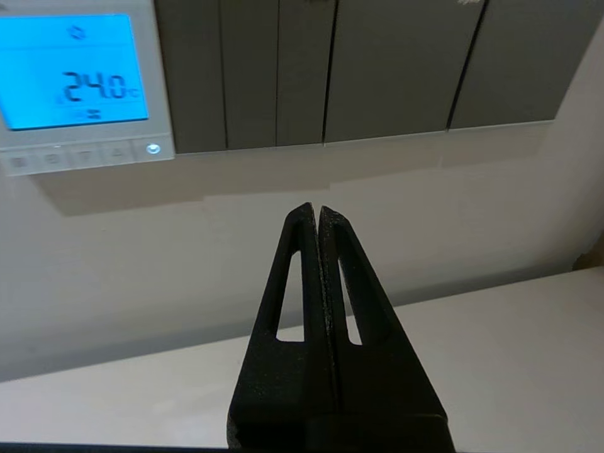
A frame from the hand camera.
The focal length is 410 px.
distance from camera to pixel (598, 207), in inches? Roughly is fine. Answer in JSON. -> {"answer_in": 16}
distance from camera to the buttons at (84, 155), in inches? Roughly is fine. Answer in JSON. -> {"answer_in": 8}
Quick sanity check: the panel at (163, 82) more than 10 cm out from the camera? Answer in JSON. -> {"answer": true}
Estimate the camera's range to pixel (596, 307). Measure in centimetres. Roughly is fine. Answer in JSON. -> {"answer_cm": 39}
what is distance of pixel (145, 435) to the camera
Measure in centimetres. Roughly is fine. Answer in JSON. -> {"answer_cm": 28}
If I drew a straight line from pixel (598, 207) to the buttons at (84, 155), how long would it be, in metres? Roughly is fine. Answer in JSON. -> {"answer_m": 0.45}
